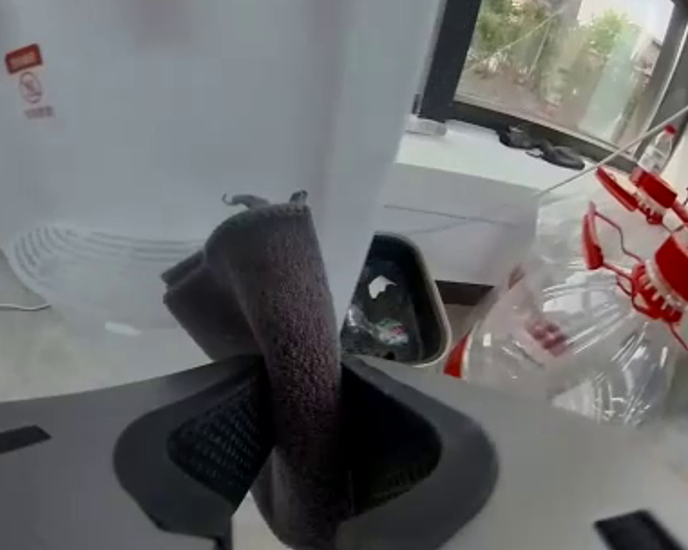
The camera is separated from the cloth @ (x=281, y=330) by 3 in.
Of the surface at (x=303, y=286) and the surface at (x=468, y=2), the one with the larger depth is the surface at (x=468, y=2).
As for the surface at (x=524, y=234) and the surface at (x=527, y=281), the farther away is the surface at (x=524, y=234).
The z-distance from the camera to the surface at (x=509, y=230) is 21 in.
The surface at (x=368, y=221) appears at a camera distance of 6 in.
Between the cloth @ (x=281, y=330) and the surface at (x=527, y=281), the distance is 15 in.
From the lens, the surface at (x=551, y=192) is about 17 in away.
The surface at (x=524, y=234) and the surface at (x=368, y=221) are 22 in apart.
